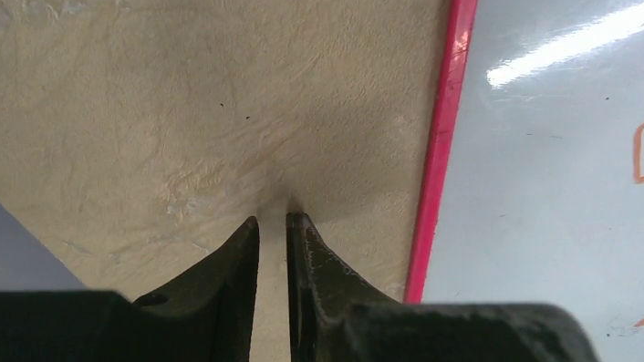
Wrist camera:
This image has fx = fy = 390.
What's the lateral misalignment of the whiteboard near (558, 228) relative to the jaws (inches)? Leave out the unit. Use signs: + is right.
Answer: +3.9
